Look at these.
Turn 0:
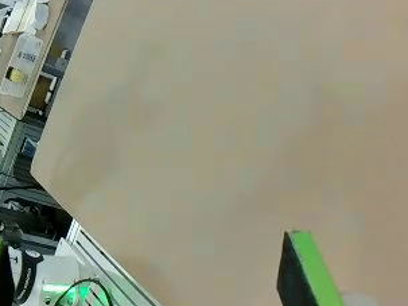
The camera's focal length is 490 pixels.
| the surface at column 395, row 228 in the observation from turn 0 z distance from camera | 423mm |
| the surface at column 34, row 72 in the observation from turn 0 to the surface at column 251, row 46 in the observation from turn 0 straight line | 1690mm |
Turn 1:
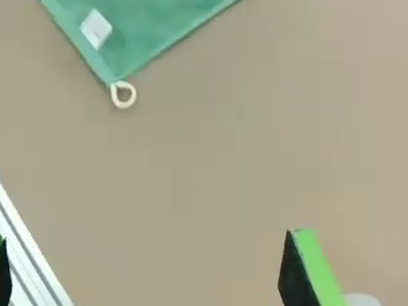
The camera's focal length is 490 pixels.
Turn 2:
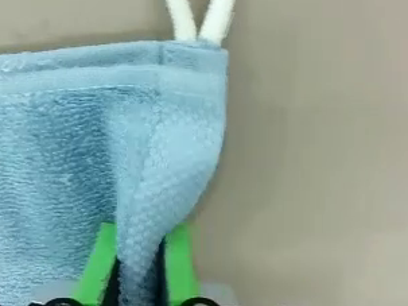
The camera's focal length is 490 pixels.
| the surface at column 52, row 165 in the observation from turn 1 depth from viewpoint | 512mm |
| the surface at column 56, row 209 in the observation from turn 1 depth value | 504mm |
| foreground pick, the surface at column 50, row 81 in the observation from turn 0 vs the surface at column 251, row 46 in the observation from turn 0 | the surface at column 251, row 46 in the observation from turn 0 |
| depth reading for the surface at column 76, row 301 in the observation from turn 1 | 486mm |
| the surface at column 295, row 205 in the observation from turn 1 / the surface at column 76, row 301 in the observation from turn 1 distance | 251mm |
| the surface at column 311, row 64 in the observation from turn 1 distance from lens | 538mm |
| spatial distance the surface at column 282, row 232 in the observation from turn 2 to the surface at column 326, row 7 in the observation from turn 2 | 75mm |
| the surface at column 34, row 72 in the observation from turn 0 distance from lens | 2108mm |
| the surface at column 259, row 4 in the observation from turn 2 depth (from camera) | 138mm |
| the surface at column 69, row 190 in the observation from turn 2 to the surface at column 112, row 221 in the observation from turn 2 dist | 16mm |
